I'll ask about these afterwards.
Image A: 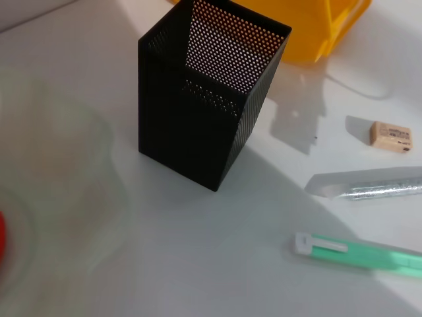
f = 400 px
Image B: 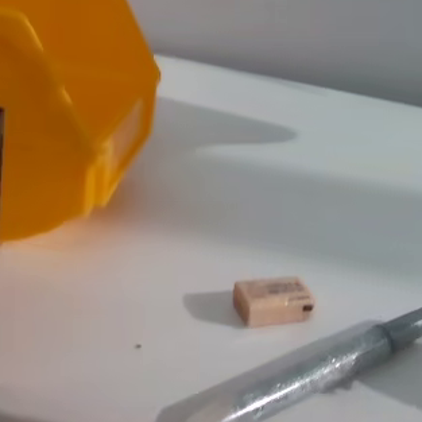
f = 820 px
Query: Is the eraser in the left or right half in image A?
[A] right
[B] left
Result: A
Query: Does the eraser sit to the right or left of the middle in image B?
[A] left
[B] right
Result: B
